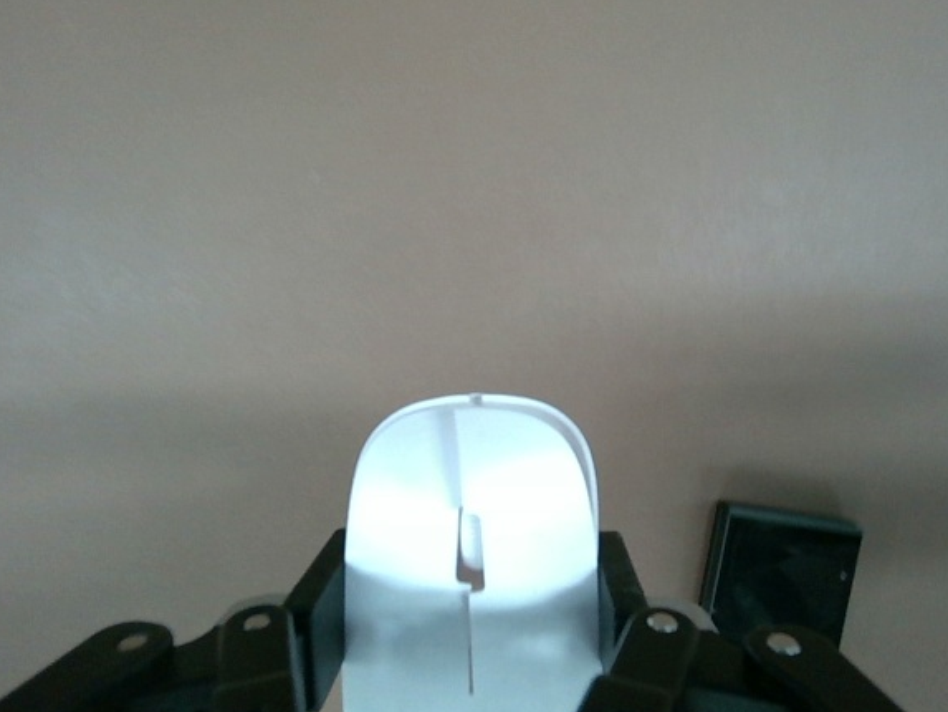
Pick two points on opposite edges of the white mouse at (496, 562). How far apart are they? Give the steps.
Real span ~ 5.4 cm
Edge pixels: (346, 562), (594, 562)
Apparent span = 594 - 346 = 248 px
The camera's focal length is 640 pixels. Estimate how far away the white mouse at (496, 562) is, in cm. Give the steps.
Distance from the camera = focal length * real span / apparent span = 640 * 5.4 / 248 = 13.9 cm
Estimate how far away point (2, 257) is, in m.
0.314
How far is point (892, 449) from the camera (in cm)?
33.7
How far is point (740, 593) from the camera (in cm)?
32.3
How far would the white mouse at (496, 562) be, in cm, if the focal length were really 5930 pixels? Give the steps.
Distance from the camera = focal length * real span / apparent span = 5930 * 5.4 / 248 = 129.1 cm
